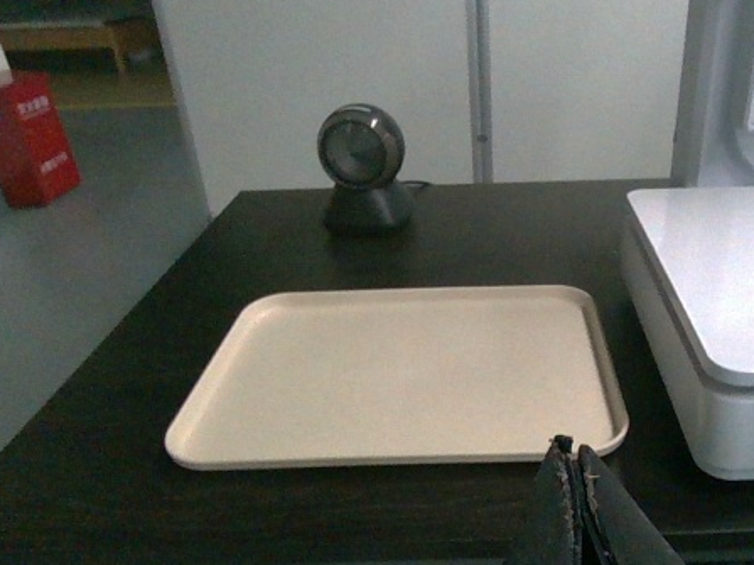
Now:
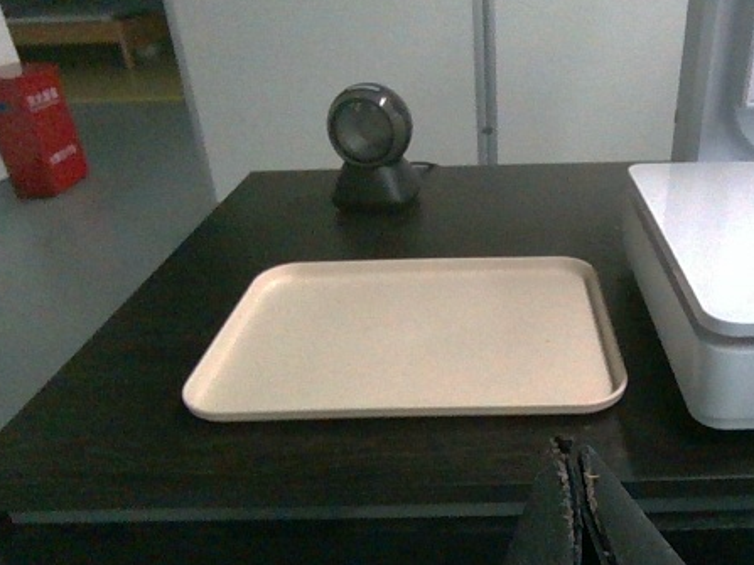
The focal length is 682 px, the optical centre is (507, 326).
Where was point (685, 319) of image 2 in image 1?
[689, 363]
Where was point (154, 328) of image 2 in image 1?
[138, 364]
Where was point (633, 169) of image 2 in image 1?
[631, 195]
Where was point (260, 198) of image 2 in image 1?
[250, 220]
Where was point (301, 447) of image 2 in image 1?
[288, 498]
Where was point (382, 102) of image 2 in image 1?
[373, 123]
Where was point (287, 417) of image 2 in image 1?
[274, 465]
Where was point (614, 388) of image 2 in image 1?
[615, 433]
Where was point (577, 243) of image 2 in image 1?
[574, 269]
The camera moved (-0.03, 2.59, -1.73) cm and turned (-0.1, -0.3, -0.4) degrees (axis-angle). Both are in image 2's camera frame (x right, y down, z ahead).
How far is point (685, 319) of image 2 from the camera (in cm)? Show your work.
In image 1: (689, 363)
Lens distortion: small
With the camera's turn undone = (689, 363) rotated by (0.1, 0.3, 0.4) degrees = (693, 363)
Parallax in y = 363 - 319 = 44 px
Pixels from centre = 363 - 326 = 37 px
Depth = (focal length × move down - pixels from centre × move ahead) / parallax = (682 × 2.59 - 37 × (-1.73)) / 44 = (1766.38 - (-64.01)) / 44 = 1830.39 / 44 = 41.6 cm
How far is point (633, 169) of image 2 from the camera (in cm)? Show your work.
In image 1: (631, 195)
Lens distortion: small
With the camera's turn undone = (631, 195) rotated by (0.1, 0.3, 0.4) degrees = (636, 195)
Parallax in y = 195 - 169 = 26 px
Pixels from centre = 195 - 326 = -131 px
Depth = (focal length × move down - pixels from centre × move ahead) / parallax = (682 × 2.59 - (-131) × (-1.73)) / 26 = (1766.38 - 226.63) / 26 = 1539.75 / 26 = 59.2 cm
